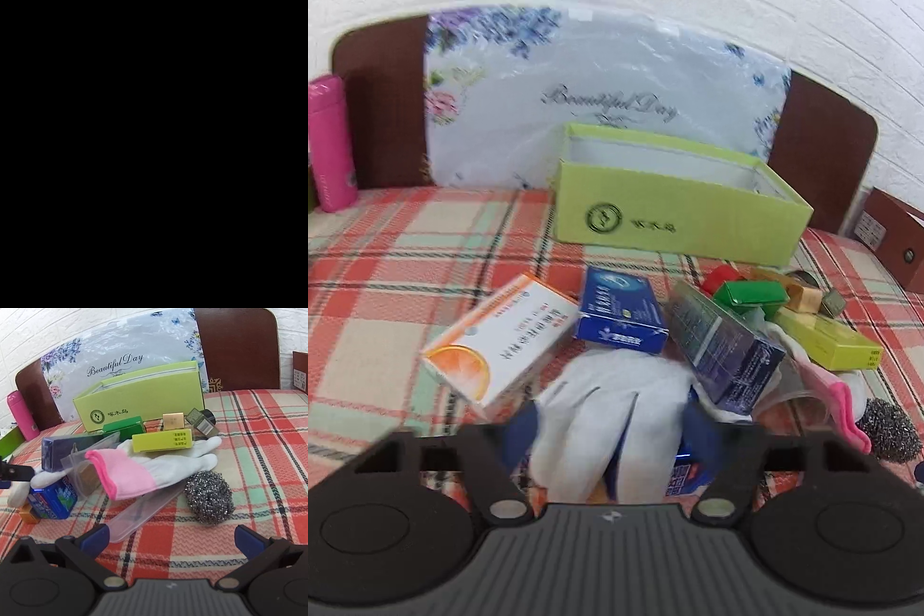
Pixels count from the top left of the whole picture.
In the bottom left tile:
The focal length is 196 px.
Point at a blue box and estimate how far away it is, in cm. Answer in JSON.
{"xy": [52, 498], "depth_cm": 20.7}
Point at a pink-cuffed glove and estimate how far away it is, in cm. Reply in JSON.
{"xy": [144, 471], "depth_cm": 20.2}
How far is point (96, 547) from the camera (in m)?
0.10
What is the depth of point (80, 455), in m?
0.21
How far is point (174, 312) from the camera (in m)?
0.36
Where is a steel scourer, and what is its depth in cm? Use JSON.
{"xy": [209, 497], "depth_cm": 16.0}
